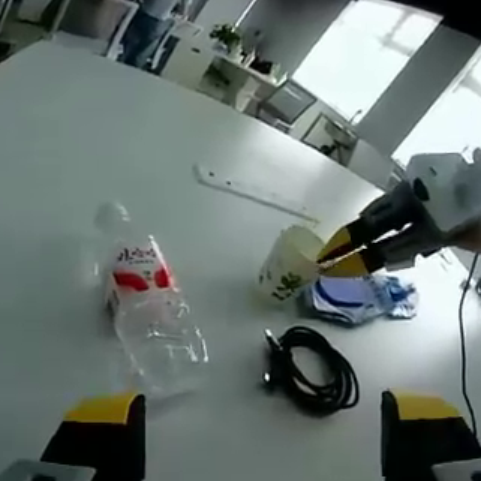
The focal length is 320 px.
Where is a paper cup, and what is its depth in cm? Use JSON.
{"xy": [289, 267], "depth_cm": 33.8}
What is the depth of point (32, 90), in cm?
39.1
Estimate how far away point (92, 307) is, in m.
0.229
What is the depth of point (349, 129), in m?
3.189
